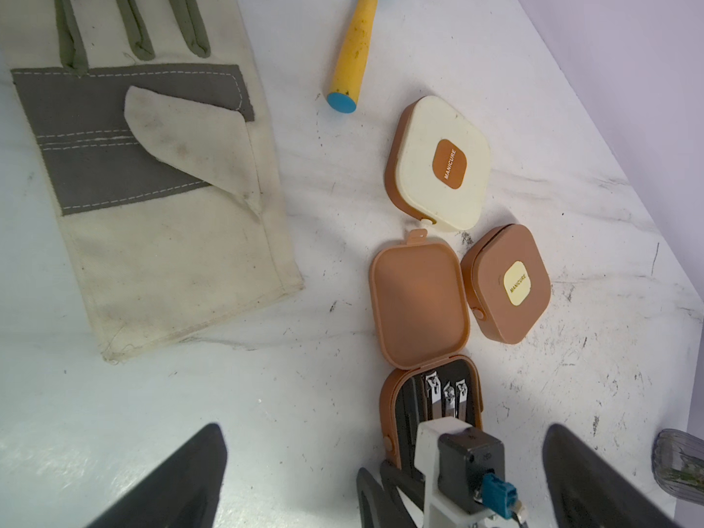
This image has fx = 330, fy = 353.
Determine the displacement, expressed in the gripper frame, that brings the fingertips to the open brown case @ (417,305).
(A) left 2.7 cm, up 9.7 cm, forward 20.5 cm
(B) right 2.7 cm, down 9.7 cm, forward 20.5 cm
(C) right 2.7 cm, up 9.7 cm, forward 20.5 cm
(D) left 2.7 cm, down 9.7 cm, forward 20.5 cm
B
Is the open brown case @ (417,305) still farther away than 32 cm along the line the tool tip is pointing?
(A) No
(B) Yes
A
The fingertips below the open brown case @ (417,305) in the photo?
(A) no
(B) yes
B
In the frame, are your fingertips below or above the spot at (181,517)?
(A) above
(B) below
A
